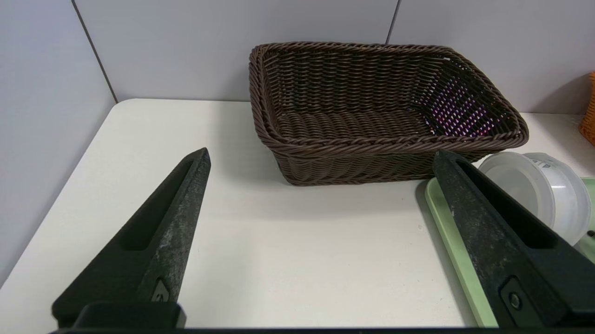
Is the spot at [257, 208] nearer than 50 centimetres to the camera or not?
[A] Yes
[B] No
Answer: A
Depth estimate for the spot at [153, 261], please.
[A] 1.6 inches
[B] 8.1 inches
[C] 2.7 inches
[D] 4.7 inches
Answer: C
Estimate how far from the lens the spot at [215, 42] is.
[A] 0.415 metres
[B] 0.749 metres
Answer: A
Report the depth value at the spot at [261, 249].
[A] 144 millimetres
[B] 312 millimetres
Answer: B
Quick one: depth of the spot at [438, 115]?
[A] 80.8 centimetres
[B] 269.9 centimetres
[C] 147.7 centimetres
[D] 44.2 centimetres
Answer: D
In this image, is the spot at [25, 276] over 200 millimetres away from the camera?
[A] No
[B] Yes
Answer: B
